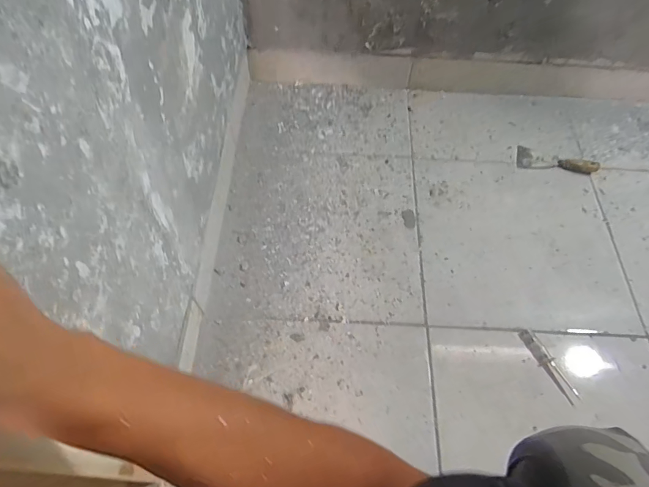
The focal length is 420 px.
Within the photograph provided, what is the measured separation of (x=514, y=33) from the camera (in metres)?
0.933

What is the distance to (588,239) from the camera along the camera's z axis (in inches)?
33.10

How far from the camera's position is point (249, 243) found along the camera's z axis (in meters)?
0.832

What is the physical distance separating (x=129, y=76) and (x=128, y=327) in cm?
26.9

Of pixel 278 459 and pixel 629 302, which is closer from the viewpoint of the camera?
pixel 278 459

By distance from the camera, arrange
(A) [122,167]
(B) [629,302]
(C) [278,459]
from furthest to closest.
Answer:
(B) [629,302]
(A) [122,167]
(C) [278,459]

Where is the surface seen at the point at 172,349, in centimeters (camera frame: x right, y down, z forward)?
(-22.3, 15.5, 61.3)

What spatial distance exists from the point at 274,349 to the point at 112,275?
14.41 inches

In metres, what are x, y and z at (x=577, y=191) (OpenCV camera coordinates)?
(0.555, -0.115, 0.915)

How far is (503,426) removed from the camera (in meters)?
0.682

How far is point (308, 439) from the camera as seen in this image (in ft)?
0.957

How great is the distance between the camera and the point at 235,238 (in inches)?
32.94

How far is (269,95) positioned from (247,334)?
61.3cm

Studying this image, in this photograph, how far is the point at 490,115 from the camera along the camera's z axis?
1.018 meters

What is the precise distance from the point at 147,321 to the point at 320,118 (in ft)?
2.173

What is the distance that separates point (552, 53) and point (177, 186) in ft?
2.789

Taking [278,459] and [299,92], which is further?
[299,92]

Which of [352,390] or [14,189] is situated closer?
[14,189]

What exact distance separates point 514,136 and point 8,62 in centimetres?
98.2

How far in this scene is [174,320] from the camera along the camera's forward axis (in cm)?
62.3

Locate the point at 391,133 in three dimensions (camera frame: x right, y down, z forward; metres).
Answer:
(0.158, -0.262, 0.990)

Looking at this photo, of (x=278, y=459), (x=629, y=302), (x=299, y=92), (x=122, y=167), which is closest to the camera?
(x=278, y=459)

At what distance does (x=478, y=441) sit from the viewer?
26.05 inches
